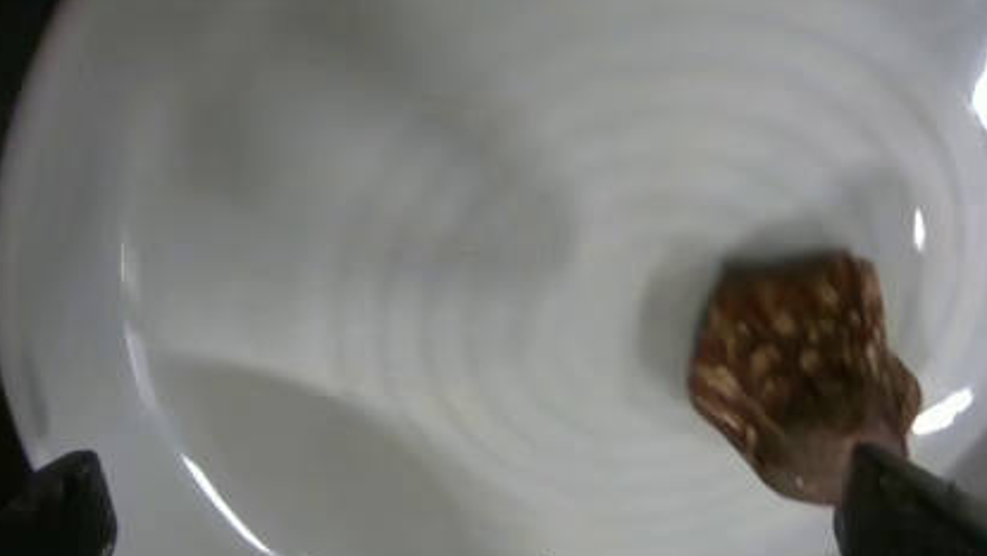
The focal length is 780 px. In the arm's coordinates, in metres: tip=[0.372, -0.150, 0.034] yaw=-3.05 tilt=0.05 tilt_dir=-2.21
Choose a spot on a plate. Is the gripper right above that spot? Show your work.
Plate: at (435, 215)
Going straight down, the gripper lands at: (468, 338)
Error right in the image ~ -0.005 m
Error up in the image ~ 0.023 m
Image right, in the arm's axes = (cos(yaw), sin(yaw)) = (cos(-3.05), sin(-3.05)) = (-0.996, -0.091)
Image up, in the arm's axes = (-sin(yaw), cos(yaw)) = (0.091, -0.996)
Move = error right * image right + error up * image up = -0.005 * (-0.996, -0.091) + 0.023 * (0.091, -0.996) = (0.007, -0.022) m
Target = tip + move = (0.372, -0.150) + (0.007, -0.022) = (0.379, -0.172) m
Distance to move = sqrt(0.007**2 + (-0.022)**2) = 0.023 m
Lined up (within 0.02 m)? 0.023 >= 0.02, so no
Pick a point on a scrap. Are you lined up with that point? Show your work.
Scrap: at (802, 371)
Going straight down, the gripper lands at: (468, 338)
Error right in the image ~ 0.048 m
Error up in the image ~ 0.005 m (as if seen from straight overhead; perspective puts the point's pixel below the landing spot)
Image right, in the arm's axes = (cos(yaw), sin(yaw)) = (cos(-3.05), sin(-3.05)) = (-0.996, -0.091)
Image up, in the arm's axes = (-sin(yaw), cos(yaw)) = (0.091, -0.996)
Move = error right * image right + error up * image up = 0.048 * (-0.996, -0.091) + 0.005 * (0.091, -0.996) = (-0.047, -0.009) m
Target = tip + move = (0.372, -0.150) + (-0.047, -0.009) = (0.325, -0.159) m
Distance to move = sqrt((-0.047)**2 + (-0.009)**2) = 0.048 m
Lined up (within 0.02 m)? 0.048 >= 0.02, so no
